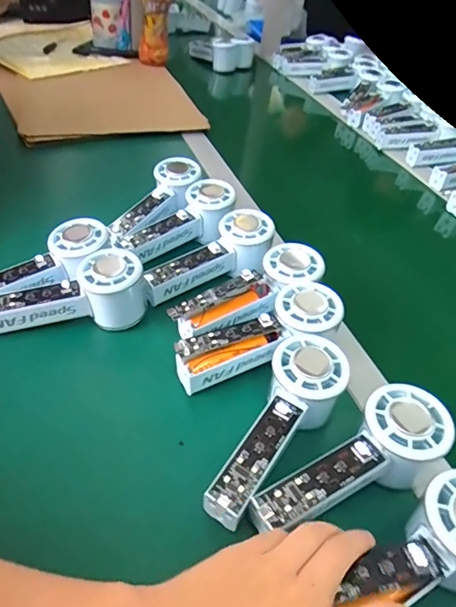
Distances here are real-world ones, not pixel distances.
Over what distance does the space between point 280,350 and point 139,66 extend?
95.5cm

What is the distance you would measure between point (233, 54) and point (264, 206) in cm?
46.5

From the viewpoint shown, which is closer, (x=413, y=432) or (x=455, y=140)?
(x=413, y=432)

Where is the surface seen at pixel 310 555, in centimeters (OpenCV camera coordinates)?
(4.3, 13.1, 24.5)

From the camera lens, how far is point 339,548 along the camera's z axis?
0.843 feet

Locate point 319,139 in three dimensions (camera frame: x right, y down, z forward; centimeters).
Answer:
(26.5, -47.6, 134.1)

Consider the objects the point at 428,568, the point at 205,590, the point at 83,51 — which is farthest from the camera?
the point at 83,51

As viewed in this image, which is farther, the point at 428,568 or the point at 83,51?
the point at 83,51

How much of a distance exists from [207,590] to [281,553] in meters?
0.048

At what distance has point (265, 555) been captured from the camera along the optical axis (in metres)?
0.237

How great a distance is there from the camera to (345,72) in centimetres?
103.7

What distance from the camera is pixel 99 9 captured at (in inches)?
43.18

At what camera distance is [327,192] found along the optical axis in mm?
1395

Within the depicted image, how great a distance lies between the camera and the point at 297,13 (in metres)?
1.272

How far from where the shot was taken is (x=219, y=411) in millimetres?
481

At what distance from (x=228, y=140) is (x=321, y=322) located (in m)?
1.099

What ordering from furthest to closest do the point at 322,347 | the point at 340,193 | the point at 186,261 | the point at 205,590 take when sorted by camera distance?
the point at 340,193
the point at 186,261
the point at 322,347
the point at 205,590

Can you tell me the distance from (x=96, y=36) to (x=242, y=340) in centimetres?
107.4

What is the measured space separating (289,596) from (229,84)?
118.3cm

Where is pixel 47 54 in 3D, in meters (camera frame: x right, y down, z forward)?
(-0.430, -0.592, 1.060)

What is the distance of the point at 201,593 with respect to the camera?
0.681ft

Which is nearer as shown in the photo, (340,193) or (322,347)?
(322,347)

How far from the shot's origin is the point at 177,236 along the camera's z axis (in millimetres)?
525
